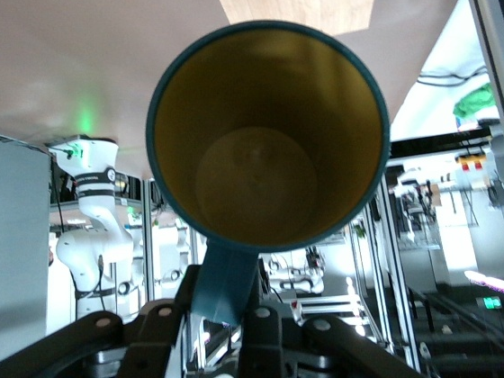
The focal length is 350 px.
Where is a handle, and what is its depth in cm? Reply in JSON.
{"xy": [223, 283], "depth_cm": 12.3}
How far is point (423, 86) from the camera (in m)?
0.975
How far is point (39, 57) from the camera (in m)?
0.649
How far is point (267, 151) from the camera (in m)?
0.207
